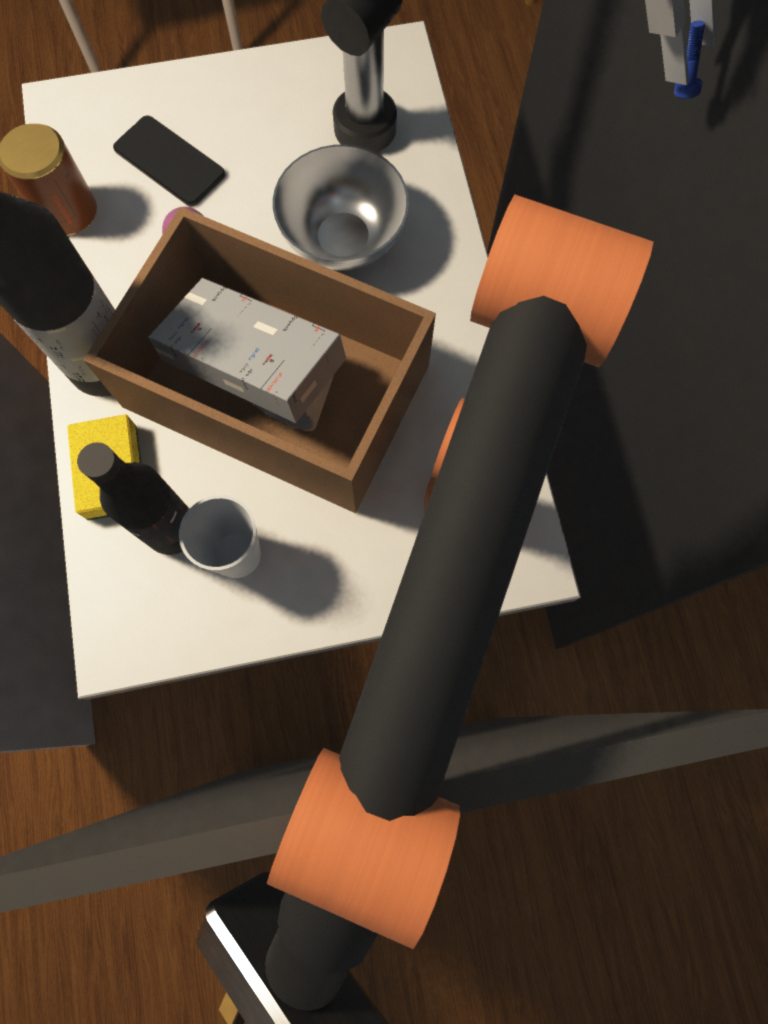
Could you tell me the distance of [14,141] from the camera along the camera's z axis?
847 mm

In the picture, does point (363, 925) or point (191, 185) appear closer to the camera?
point (363, 925)

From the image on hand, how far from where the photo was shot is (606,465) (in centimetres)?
115.7

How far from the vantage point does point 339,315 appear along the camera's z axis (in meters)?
0.860

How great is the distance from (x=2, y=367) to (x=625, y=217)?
121.7cm

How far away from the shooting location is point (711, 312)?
2.548 feet

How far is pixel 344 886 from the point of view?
1.237 feet

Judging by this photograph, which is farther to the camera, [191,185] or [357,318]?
[191,185]

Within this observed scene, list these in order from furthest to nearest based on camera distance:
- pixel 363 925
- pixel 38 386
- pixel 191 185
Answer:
pixel 38 386, pixel 191 185, pixel 363 925

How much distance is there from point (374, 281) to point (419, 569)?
604 millimetres

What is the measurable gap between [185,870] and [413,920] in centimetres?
15.4

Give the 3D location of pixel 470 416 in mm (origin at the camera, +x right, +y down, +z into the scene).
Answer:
(48, -53, 420)

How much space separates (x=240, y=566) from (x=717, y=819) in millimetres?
1327

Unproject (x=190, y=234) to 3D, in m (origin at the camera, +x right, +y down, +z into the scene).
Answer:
(-0.214, -0.307, 0.840)

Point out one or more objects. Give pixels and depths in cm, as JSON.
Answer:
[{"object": "bottle", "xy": [135, 497], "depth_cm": 67.8}, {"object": "bowl", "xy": [341, 206], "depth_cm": 94.7}]

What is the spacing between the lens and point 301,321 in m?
0.776

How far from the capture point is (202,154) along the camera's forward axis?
96.4 centimetres

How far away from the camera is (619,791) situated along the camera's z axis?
1.607 m
